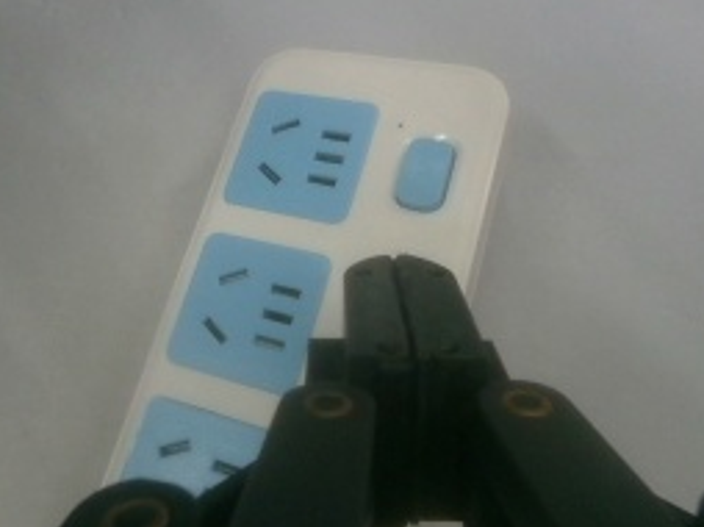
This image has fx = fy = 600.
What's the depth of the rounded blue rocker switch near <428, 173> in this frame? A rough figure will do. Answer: 14 cm
